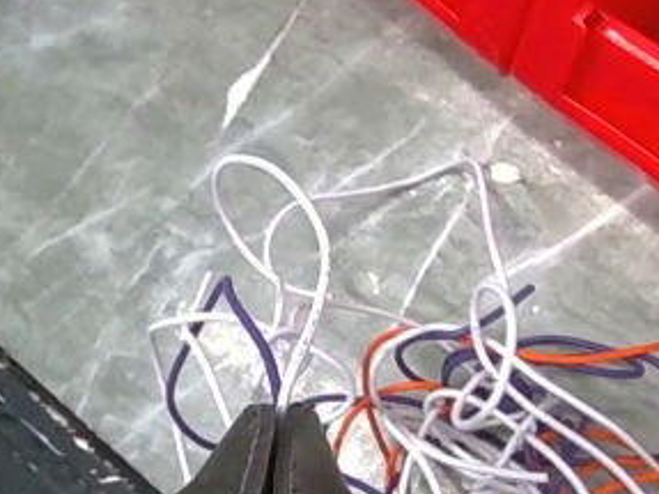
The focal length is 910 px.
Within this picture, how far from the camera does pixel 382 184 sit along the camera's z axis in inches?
10.25

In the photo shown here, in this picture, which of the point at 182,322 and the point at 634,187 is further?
the point at 182,322

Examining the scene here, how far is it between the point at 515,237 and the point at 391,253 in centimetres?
3.5

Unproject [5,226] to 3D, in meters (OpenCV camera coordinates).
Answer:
(-0.112, -0.007, 0.310)

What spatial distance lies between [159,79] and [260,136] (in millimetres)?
44

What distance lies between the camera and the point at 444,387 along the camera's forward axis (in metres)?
0.238

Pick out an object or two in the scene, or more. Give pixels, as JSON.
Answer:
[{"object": "cables", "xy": [526, 437]}]

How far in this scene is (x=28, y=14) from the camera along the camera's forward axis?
324 millimetres

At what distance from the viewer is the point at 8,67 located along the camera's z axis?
12.72 inches

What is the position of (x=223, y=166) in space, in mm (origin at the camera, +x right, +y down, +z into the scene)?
(-33, -24, 282)

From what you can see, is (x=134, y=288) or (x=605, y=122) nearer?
(x=605, y=122)

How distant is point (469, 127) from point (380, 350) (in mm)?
67

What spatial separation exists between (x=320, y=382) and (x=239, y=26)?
0.116 m

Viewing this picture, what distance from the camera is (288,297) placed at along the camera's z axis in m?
0.265

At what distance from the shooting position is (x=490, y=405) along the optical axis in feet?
0.727

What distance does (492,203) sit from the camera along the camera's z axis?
0.247 metres

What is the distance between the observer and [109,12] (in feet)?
1.018

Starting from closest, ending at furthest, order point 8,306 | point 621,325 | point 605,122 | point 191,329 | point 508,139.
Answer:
1. point 605,122
2. point 621,325
3. point 508,139
4. point 191,329
5. point 8,306
